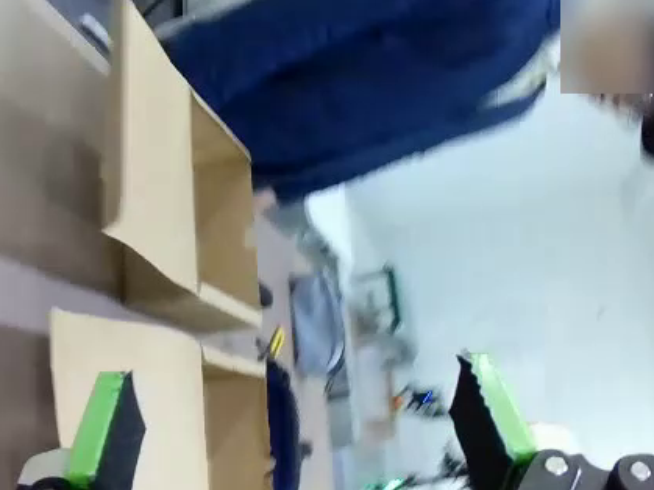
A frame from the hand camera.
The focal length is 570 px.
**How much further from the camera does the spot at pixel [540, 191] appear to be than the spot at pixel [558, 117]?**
0.6 metres

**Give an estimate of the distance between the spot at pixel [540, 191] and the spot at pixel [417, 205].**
0.9 metres

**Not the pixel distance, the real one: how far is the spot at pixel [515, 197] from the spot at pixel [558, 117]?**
0.8 metres

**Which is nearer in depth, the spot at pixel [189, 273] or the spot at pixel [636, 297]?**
the spot at pixel [189, 273]

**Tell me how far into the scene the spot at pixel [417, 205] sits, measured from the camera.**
4.2 metres

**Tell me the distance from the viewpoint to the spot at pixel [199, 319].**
0.6 metres

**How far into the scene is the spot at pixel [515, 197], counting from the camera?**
4.0 metres

